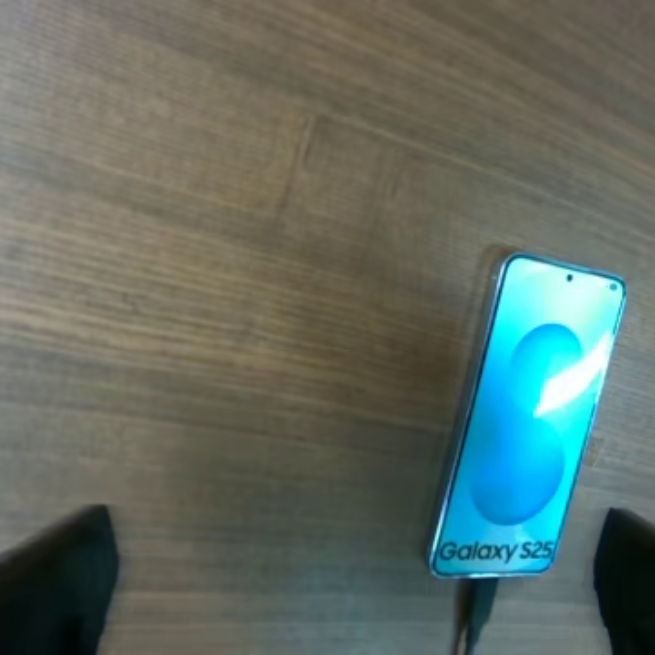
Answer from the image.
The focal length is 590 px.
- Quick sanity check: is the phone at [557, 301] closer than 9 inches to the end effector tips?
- Yes
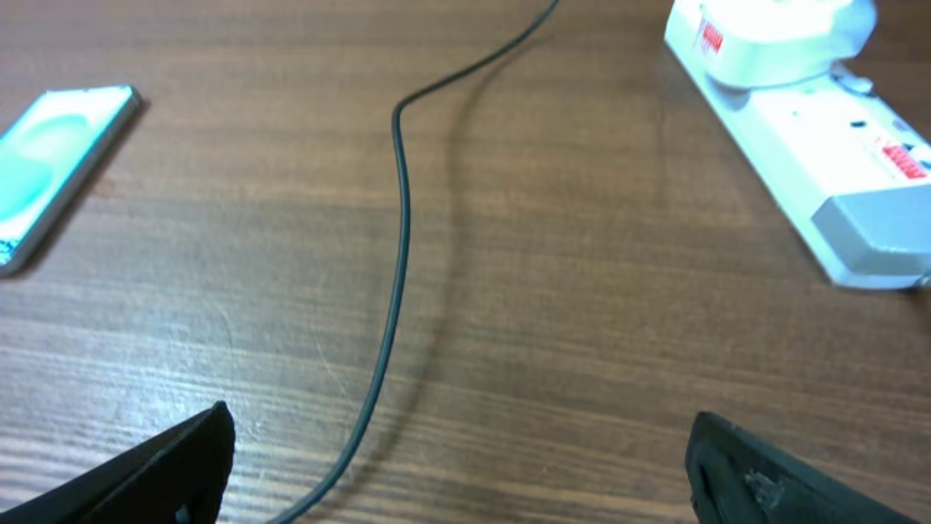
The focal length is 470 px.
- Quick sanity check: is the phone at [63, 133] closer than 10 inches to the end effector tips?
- No
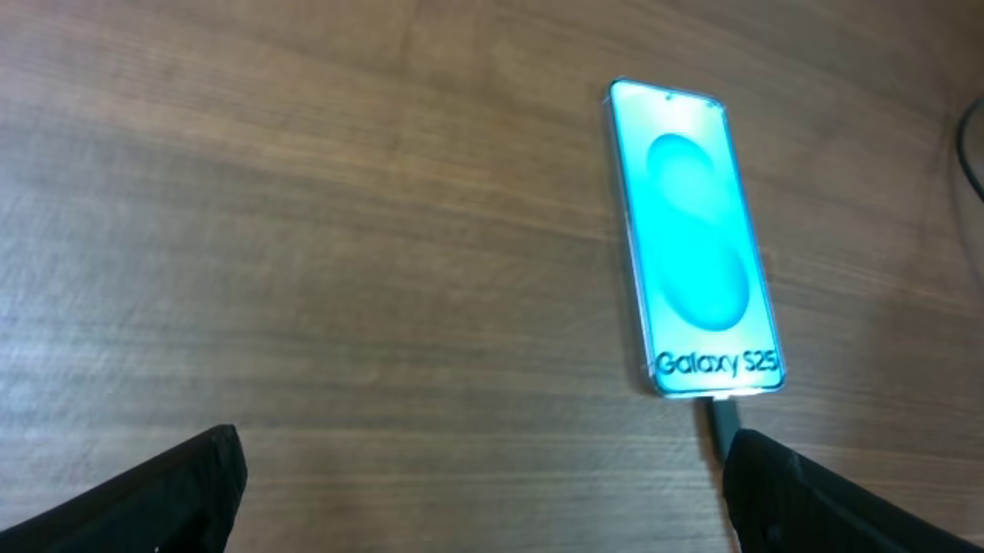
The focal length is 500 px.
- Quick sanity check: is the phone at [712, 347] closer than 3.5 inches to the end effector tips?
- No
